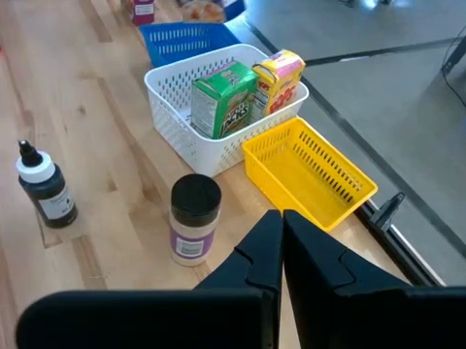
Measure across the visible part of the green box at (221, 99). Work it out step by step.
True size ≈ 7.4 cm
Opposite edges: (193, 98), (252, 101)
Size in pixels = √((252 − 193)² + (101 − 98)²) = 59 px
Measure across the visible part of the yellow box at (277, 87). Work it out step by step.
True size ≈ 7.3 cm
Opposite edges: (277, 109), (279, 51)
Size in pixels = √((279 − 277)² + (109 − 51)²) = 58 px
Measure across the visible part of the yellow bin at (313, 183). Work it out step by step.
True size ≈ 16.3 cm
Opposite edges: (258, 135), (347, 214)
Size in pixels = √((347 − 258)² + (214 − 135)²) = 119 px
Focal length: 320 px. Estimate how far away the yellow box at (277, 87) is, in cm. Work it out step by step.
Distance = focal length × true size / size in pixels = 320 × 7.3 / 58 = 40.3 cm
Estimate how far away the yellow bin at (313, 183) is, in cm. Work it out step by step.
Distance = focal length × true size / size in pixels = 320 × 16.3 / 119 = 43.8 cm
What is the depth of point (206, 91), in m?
0.345
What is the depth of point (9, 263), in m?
0.311
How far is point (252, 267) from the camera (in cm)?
6.7
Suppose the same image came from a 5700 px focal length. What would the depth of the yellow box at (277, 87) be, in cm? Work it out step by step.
Distance = focal length × true size / size in pixels = 5700 × 7.3 / 58 = 717.4 cm
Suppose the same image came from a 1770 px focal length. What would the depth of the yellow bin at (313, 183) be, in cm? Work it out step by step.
Distance = focal length × true size / size in pixels = 1770 × 16.3 / 119 = 242.4 cm
